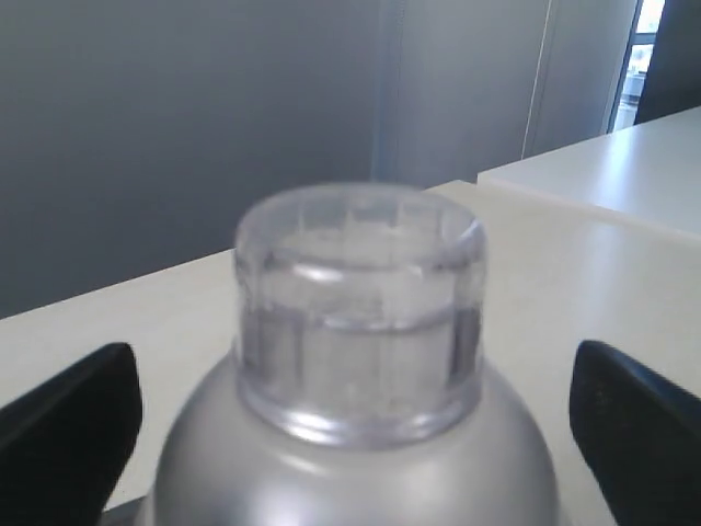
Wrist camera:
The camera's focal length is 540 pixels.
Of the surface at (80,311) and the surface at (119,388), which lies nearer to the camera?
Options: the surface at (80,311) | the surface at (119,388)
the surface at (119,388)
Which is farther from the spot the photo was taken from, the surface at (154,335) or the surface at (598,357)?
Options: the surface at (598,357) | the surface at (154,335)
the surface at (154,335)
Tell me the distance from the viewpoint to the surface at (53,473).
Options: 3.5 in | 2.1 in
3.5 in
Range to the surface at (154,373)?
Options: 30.3 in | 15.4 in
15.4 in
Give me the depth of the surface at (608,365).
Options: 7.2 in | 4.1 in
4.1 in
